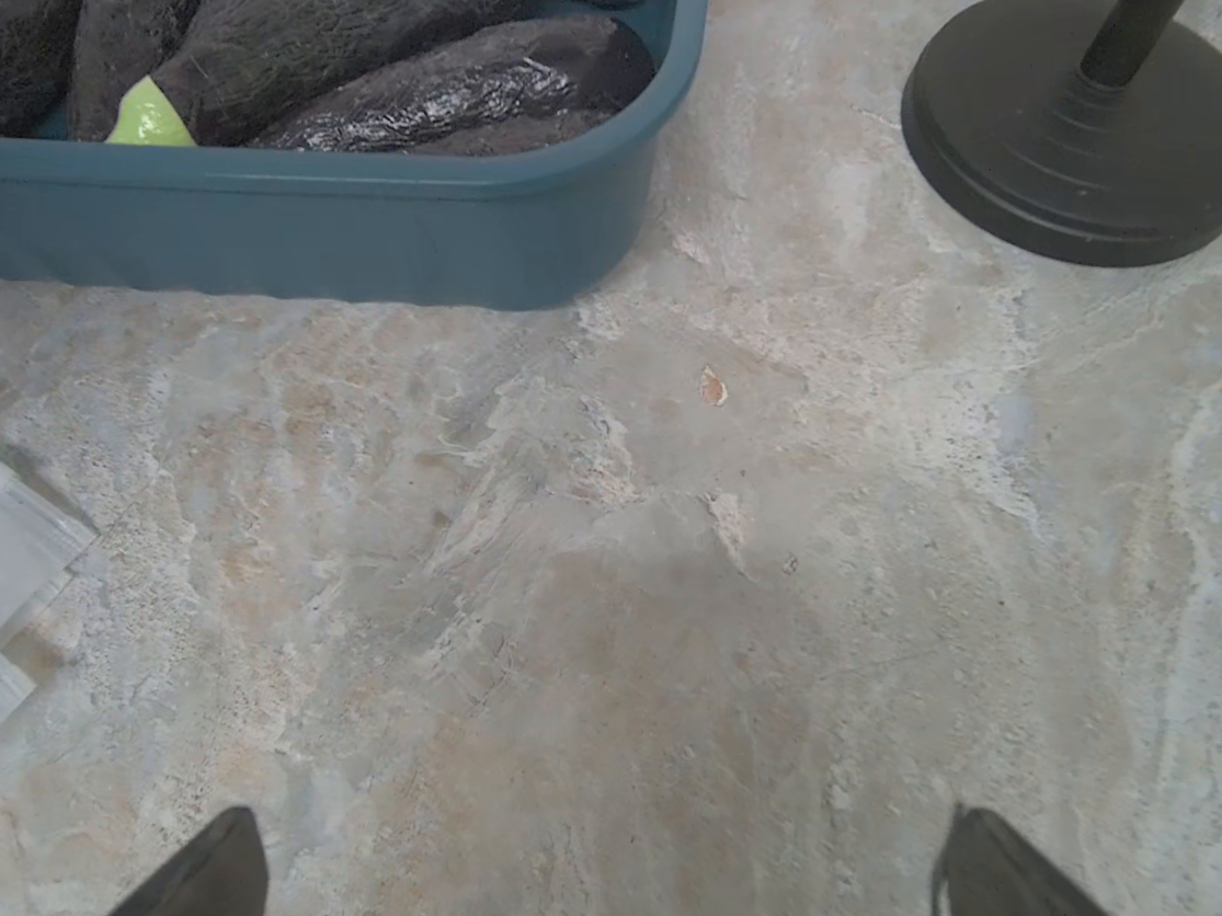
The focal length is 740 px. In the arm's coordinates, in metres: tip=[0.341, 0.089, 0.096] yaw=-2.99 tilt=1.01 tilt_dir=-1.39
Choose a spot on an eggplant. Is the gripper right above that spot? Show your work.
Eggplant: at (321, 20)
Where the gripper would land: (621, 867)
Gap right in the picture ≈ -0.093 m
Gap up in the picture ≈ 0.212 m
Picture right, in the arm's axes = (cos(yaw), sin(yaw)) = (cos(-2.99), sin(-2.99)) = (-0.989, -0.151)
Picture up, in the arm's axes = (-sin(yaw), cos(yaw)) = (0.151, -0.989)
Move = gap right · picture right + gap up · picture up = -0.093 · (-0.989, -0.151) + 0.212 · (0.151, -0.989) = (0.124, -0.196) m
New position = tip + move = (0.341, 0.089) + (0.124, -0.196) = (0.465, -0.107) m
Distance to move = √(0.124² + (-0.196)²) = 0.232 m
Lined up (within 0.02 m)? 0.232 ≥ 0.02, so no
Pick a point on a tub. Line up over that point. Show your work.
Tub: at (267, 224)
Where the gripper would land: (621, 867)
Gap right in the picture ≈ -0.088 m
Gap up in the picture ≈ 0.128 m
Picture right, in the arm's axes = (cos(yaw), sin(yaw)) = (cos(-2.99), sin(-2.99)) = (-0.989, -0.151)
Picture up, in the arm's axes = (-sin(yaw), cos(yaw)) = (0.151, -0.989)
Move = gap right · picture right + gap up · picture up = -0.088 · (-0.989, -0.151) + 0.128 · (0.151, -0.989) = (0.106, -0.113) m
New position = tip + move = (0.341, 0.089) + (0.106, -0.113) = (0.447, -0.024) m
Distance to move = √(0.106² + (-0.113)²) = 0.155 m
Lined up before moving (within 0.02 m)? 0.155 ≥ 0.02, so no
